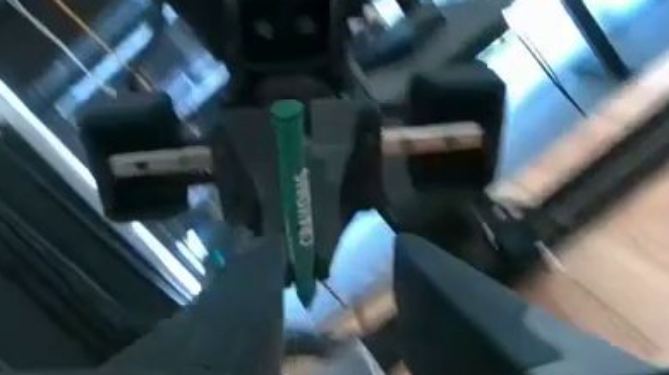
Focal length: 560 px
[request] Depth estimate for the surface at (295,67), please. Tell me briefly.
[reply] Estimated at 25cm.
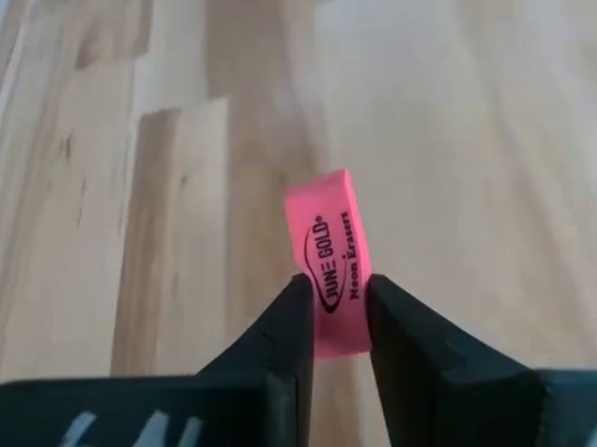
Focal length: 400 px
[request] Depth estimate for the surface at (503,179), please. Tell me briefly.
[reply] Estimated at 14cm.
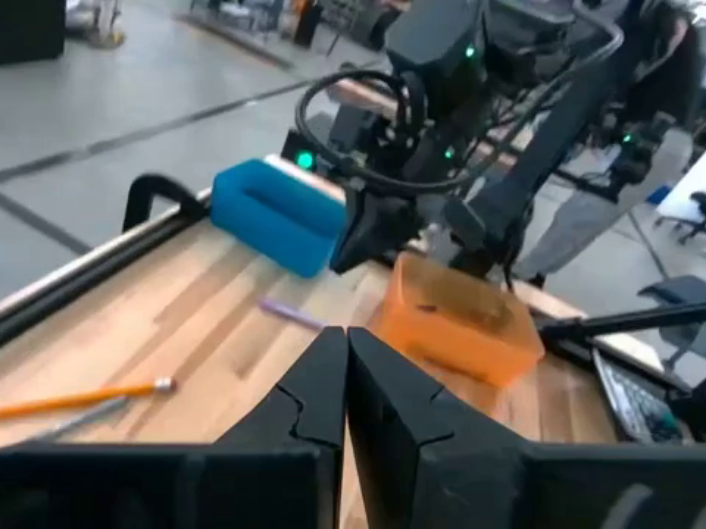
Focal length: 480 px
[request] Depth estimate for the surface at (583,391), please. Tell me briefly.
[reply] Estimated at 66cm.
